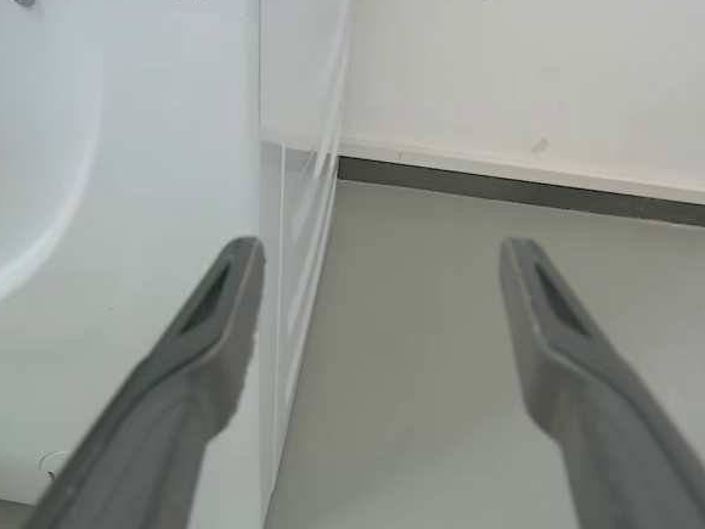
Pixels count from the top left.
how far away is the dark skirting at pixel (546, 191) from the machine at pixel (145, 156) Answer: About 790 mm.
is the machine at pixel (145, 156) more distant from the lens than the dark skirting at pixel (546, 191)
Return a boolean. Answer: False
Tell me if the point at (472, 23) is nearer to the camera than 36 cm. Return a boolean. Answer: False
